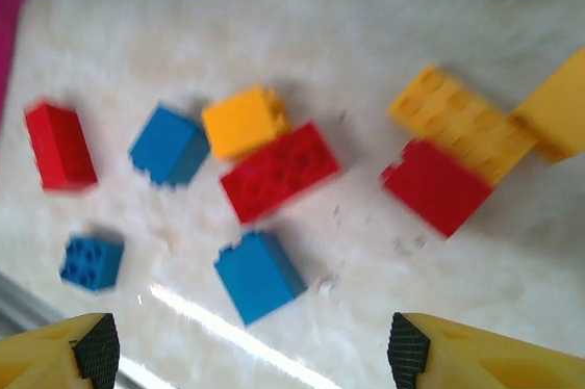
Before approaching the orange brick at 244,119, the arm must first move four millimetres left and four millimetres up.
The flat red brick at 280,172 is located one hundred forty-one millimetres from the end effector's fingertips.
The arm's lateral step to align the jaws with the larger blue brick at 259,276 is four millimetres right.
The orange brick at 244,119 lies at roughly two hundred twenty-seven millimetres from the camera.
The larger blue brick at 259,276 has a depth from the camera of two hundred fifteen millimetres.
